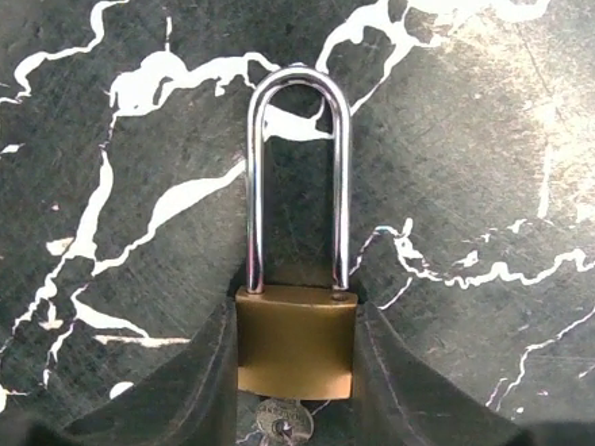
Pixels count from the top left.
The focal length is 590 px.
the brass lock distance from lens (cm):
14
point-to-point distance the thin silver shackle at (295, 76)–the brass lock at (295, 319) (cm):
6
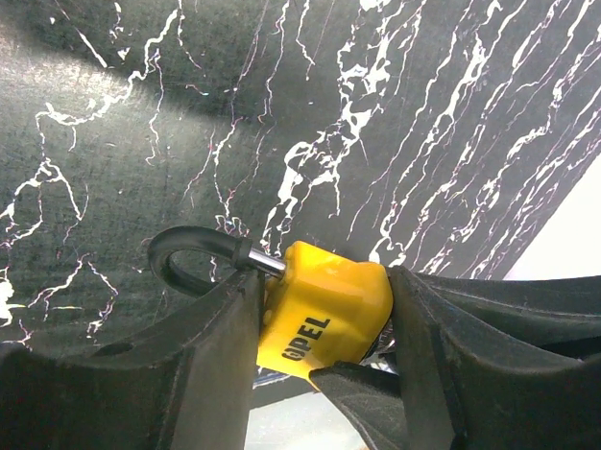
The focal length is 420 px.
the lock at (329, 298) distance from lens (cm):
13
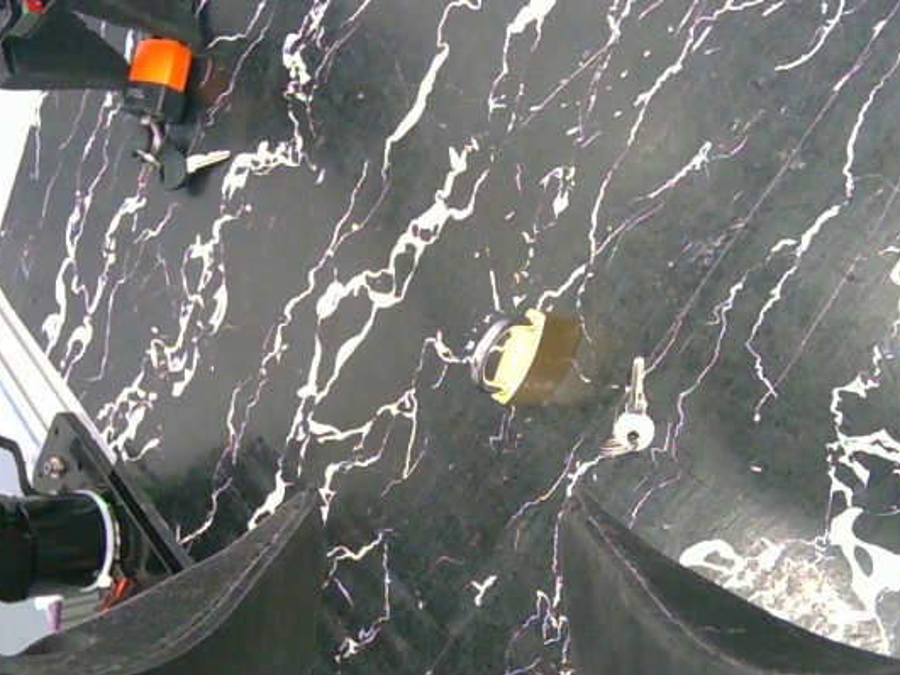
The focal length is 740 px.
the orange-and-black plastic-cased padlock distance from lens (cm):
42
